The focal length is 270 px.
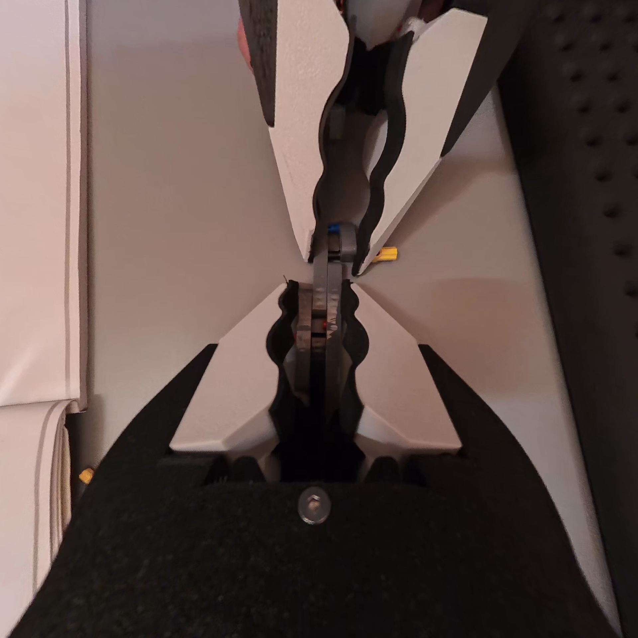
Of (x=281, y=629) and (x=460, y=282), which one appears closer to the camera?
(x=281, y=629)

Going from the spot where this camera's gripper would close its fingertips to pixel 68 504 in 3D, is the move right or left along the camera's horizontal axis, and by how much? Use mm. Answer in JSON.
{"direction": "left", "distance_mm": 116}

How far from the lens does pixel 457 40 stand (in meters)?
0.091

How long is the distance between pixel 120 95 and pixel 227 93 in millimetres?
67

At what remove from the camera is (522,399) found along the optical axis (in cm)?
14.5

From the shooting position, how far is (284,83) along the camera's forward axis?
3.83 inches

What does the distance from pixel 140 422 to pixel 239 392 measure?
0.082 ft

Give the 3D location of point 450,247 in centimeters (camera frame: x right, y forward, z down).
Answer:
(7.8, 15.9, -4.2)

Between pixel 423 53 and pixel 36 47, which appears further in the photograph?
pixel 36 47

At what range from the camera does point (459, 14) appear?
0.285 ft

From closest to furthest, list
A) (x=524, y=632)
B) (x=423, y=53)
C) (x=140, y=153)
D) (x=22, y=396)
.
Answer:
(x=524, y=632) < (x=423, y=53) < (x=22, y=396) < (x=140, y=153)

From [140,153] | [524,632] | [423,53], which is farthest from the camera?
[140,153]

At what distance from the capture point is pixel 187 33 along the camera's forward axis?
178 millimetres

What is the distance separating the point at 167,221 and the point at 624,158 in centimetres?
25.9

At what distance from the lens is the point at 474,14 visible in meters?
0.087

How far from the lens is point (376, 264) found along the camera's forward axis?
15.6 centimetres

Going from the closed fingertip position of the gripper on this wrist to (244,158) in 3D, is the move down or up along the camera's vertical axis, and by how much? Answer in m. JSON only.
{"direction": "up", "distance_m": 0.085}

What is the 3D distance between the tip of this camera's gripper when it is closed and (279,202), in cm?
6.1

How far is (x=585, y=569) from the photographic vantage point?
0.433ft

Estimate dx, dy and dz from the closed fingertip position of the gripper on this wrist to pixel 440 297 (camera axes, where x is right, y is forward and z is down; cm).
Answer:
(6.9, 0.1, 0.2)

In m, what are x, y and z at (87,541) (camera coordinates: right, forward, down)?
(-0.042, 0.048, 0.040)

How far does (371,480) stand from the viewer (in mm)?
57

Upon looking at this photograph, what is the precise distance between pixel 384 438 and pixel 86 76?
268mm

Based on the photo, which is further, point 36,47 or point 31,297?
point 36,47

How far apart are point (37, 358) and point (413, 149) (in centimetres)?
20.6

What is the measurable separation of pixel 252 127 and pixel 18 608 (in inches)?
10.57

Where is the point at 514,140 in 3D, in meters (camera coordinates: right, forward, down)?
(0.123, 0.169, -0.112)
